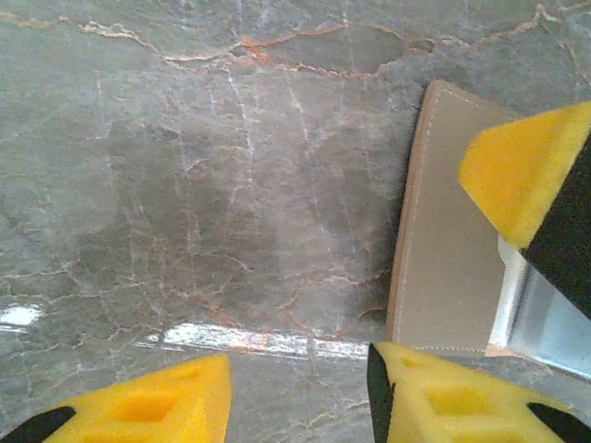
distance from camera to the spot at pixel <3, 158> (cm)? 10.6
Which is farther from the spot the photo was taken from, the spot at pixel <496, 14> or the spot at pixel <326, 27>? spot at pixel <496, 14>
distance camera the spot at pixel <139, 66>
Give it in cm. 11.3
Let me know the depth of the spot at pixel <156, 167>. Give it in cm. 11.9
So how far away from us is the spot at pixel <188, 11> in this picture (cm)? 11.5
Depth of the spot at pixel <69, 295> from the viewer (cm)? 11.7
